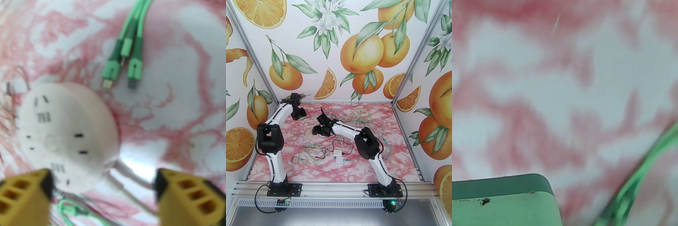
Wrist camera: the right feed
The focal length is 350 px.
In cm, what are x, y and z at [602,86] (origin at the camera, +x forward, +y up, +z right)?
(21.8, 1.6, 2.4)

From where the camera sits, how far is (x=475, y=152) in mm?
196

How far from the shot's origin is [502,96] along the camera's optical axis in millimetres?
194

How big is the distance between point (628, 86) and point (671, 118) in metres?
0.048

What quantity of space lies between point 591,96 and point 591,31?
0.039 m

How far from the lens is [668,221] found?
0.275 meters

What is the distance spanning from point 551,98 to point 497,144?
42mm

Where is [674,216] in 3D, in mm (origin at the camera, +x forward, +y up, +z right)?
(277, -89, 98)

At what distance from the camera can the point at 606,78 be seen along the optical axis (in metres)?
0.217

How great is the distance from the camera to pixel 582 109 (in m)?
0.216

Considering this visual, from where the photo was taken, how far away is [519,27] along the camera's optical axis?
189mm

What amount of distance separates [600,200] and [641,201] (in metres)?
0.039

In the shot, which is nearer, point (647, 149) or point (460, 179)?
point (460, 179)

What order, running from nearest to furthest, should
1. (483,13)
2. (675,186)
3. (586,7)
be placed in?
1. (483,13)
2. (586,7)
3. (675,186)

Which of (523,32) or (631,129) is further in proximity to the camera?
(631,129)

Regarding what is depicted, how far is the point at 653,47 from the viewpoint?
226 mm

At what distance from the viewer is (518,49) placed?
191mm

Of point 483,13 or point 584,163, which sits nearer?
point 483,13

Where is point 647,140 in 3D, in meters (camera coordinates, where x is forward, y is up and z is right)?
(0.243, -0.020, 0.060)

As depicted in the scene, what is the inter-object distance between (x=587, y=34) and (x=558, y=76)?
0.031m

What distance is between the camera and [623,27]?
0.703 feet

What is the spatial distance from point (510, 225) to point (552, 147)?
13.2cm

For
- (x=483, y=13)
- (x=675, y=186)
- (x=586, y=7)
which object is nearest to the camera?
(x=483, y=13)
